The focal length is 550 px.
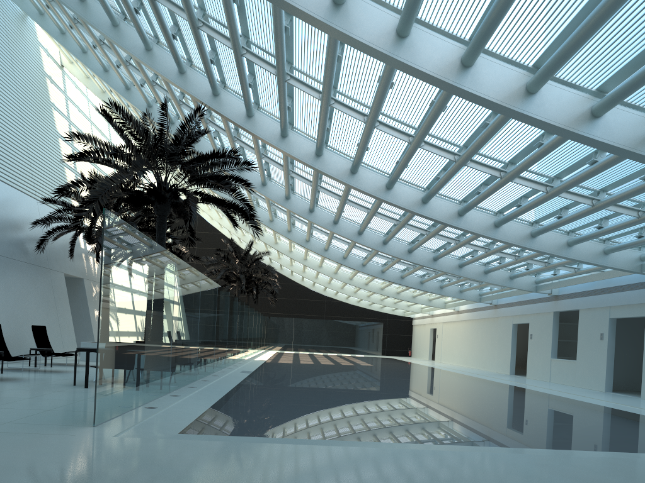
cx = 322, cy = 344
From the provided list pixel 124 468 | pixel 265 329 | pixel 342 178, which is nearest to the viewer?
pixel 124 468

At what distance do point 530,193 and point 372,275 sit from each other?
13978mm

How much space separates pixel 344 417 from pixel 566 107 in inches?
216

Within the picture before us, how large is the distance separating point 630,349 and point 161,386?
15.2 m

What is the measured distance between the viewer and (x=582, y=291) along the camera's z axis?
18.3 m

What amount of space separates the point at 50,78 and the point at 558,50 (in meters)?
23.4

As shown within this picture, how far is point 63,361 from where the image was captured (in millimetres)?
18177

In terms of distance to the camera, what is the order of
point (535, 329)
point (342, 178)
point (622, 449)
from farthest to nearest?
point (535, 329)
point (342, 178)
point (622, 449)

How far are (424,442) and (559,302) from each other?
15082mm

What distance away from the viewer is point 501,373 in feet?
81.3

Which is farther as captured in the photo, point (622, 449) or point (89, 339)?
point (89, 339)

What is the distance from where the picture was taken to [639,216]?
1087 cm

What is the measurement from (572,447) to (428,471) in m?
2.99

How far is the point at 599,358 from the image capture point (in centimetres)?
1714

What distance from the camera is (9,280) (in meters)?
16.9

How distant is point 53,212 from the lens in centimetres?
2115

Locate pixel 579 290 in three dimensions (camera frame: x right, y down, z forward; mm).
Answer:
(8658, -1775, 18479)

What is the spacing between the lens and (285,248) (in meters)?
31.6

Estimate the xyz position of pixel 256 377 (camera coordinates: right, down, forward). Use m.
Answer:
(-1.94, 1.00, 16.02)

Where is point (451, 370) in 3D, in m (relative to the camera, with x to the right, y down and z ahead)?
(6.12, 1.29, 26.07)

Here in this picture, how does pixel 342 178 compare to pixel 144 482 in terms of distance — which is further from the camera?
pixel 342 178

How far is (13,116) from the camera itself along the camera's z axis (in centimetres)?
1914

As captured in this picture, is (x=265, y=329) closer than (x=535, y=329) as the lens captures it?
No
